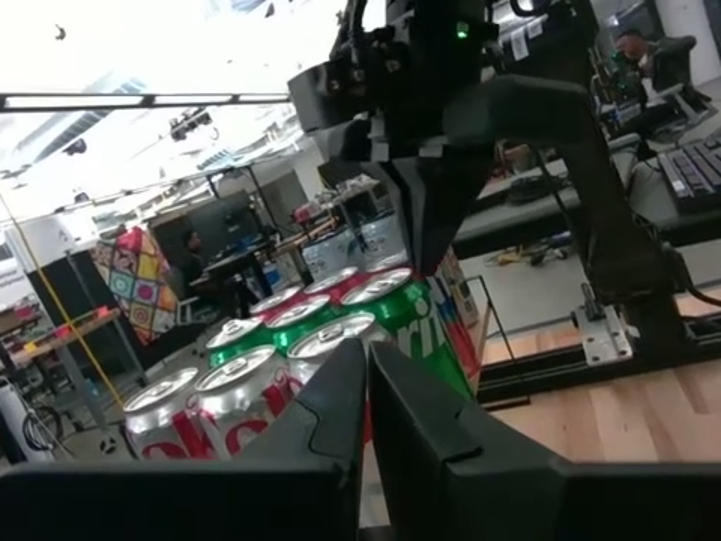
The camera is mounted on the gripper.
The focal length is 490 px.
Question: Can you tell how far pixel (613, 439) is from the camera?
Answer: 506 mm

Question: Can you tell how far pixel (410, 292) is from the camera?
Answer: 328 mm

Question: Can you tell how far pixel (272, 154) is from the camera?
Answer: 5010 mm

Question: Can you tell how far pixel (565, 329) is from the camera?
Answer: 752 mm

Question: Can you tell how far pixel (242, 335) is from the camera?
Answer: 380 mm

